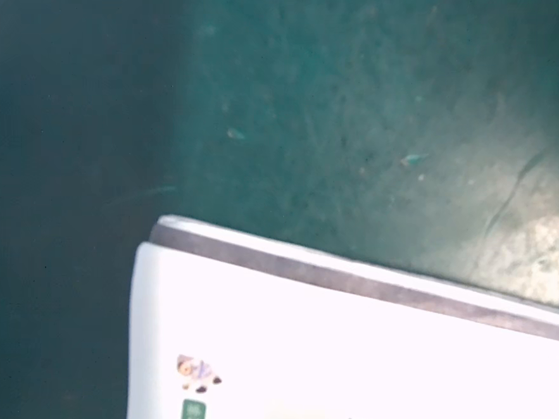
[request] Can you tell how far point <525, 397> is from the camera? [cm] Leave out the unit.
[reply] 7.9
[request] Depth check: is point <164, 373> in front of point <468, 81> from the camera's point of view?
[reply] No
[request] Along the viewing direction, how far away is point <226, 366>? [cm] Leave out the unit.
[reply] 9.0
